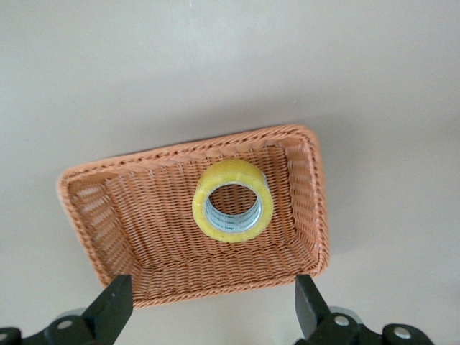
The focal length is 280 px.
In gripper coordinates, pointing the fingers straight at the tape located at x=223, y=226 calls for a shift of 0.3 cm to the left and 3.0 cm down.
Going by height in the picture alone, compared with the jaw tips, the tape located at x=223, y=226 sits higher.
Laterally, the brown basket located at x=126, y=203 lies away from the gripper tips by 15.0 cm to the left.
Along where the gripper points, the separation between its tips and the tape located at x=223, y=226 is 22.9 cm.
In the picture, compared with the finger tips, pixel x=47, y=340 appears lower.
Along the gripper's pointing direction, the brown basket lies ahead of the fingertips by 25.8 cm.
